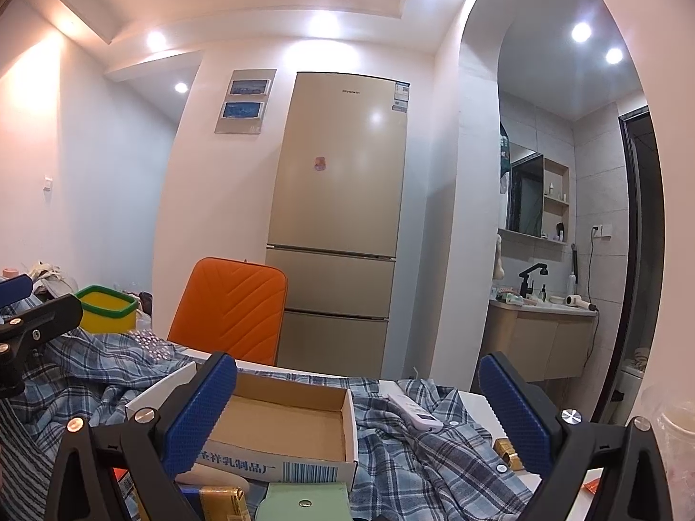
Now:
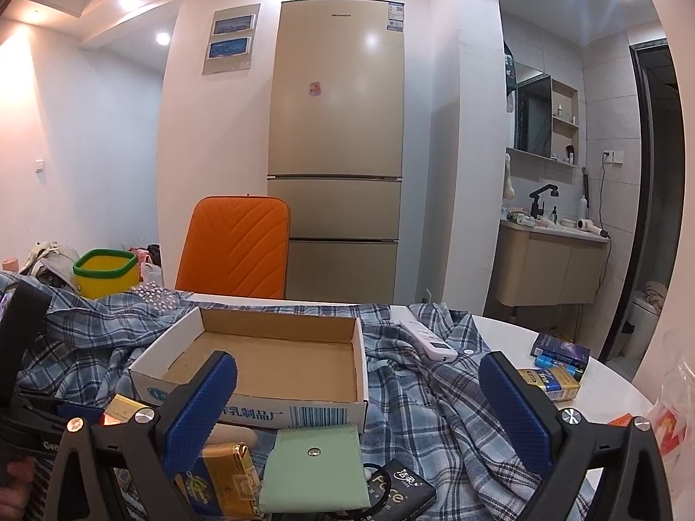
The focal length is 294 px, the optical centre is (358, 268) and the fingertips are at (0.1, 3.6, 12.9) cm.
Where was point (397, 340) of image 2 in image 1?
[385, 412]
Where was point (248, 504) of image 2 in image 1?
out of view
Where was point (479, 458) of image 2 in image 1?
[463, 515]
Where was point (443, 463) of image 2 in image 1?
[428, 520]
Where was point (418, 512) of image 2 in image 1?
out of view
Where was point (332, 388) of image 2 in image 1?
[322, 451]
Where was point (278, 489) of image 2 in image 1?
out of view
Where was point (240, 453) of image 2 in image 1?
[237, 495]
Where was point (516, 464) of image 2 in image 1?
[499, 519]
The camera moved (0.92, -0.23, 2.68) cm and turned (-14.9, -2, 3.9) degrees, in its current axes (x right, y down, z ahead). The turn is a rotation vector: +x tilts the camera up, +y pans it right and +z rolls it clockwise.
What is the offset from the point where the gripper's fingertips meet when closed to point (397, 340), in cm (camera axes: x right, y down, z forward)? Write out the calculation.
Match in image 1: (385, 412)
Lens distortion: too large to triangulate
Depth: about 38.6 cm
Right of the camera: about 5.3 cm
Down from the camera: about 9.8 cm
Offset = (right, down, depth) - fingertips = (5.3, 9.8, 38.6) - (0.1, 3.6, 12.9) = (5.2, 6.2, 25.7) cm
Between the fingers? no
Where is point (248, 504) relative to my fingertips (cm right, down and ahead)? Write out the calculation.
Match in image 1: out of view, so can't triangulate
Depth: about 13.3 cm
Right of the camera: about -7.1 cm
Down from the camera: about 15.2 cm
Offset = (right, down, depth) - fingertips = (-7.1, 15.2, 13.3) - (0.1, 3.6, 12.9) = (-7.2, 11.6, 0.4) cm
Between the fingers? no
